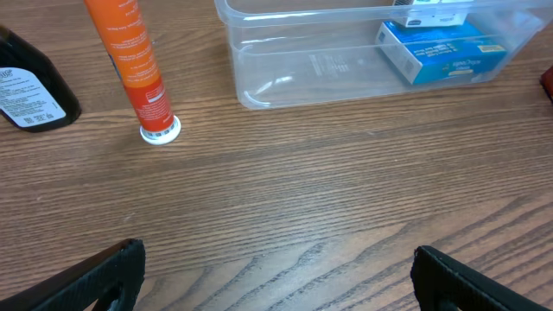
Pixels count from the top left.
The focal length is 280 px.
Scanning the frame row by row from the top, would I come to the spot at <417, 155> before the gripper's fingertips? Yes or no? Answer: Yes.
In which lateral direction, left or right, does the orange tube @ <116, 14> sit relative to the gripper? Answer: Left.
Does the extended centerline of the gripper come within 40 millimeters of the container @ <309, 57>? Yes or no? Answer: No.
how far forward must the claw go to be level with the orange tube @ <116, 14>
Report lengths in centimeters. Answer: Approx. 10.3 centimeters.
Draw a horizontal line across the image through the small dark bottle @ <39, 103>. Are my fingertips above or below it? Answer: Below.
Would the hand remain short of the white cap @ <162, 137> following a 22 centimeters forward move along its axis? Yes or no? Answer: No.
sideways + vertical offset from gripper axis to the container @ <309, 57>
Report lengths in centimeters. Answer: 2.7 centimeters to the right; 4.4 centimeters up.
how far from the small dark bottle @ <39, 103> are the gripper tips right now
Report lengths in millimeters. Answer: Approx. 242 millimeters.
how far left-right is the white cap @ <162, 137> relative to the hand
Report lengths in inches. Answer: 3.8 inches to the left.
